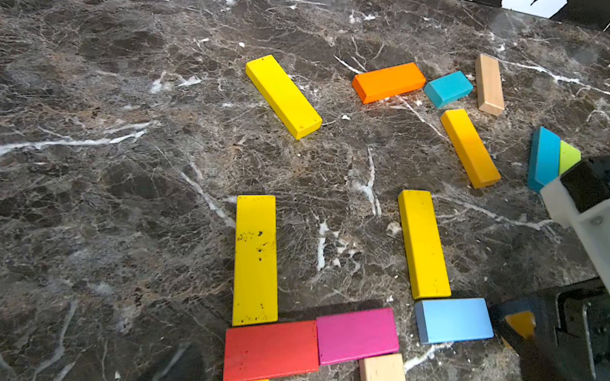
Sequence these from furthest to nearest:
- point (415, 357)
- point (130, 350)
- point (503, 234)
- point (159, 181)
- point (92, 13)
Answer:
point (92, 13), point (503, 234), point (159, 181), point (415, 357), point (130, 350)

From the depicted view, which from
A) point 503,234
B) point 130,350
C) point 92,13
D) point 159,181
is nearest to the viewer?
point 130,350

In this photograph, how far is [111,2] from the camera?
14.09 inches

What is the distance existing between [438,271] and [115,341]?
9.22 inches

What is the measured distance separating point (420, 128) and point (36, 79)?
35.4 centimetres

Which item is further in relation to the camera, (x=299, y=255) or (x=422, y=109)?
(x=422, y=109)

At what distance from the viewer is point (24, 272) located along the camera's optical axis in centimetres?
24.6

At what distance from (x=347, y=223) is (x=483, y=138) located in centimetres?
21.0

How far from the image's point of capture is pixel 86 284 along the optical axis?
24.8 cm

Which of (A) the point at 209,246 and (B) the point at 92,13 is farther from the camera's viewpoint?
(B) the point at 92,13

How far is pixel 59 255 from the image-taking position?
253 millimetres

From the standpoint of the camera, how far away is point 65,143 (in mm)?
287

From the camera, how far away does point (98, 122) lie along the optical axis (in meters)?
0.30

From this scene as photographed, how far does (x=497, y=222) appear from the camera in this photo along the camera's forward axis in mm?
320

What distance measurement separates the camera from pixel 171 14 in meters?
0.36

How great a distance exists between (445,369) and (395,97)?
263 millimetres

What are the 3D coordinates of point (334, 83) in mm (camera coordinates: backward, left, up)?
(-364, -36, 114)

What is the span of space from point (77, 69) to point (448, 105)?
37.9cm

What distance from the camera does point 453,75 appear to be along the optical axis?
384 millimetres

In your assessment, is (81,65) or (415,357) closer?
(415,357)

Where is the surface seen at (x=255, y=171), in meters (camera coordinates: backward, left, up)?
(-0.301, 0.041, 0.016)

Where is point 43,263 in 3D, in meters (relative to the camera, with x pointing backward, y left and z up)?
(-0.250, 0.166, -0.043)

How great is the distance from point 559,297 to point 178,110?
0.33 m
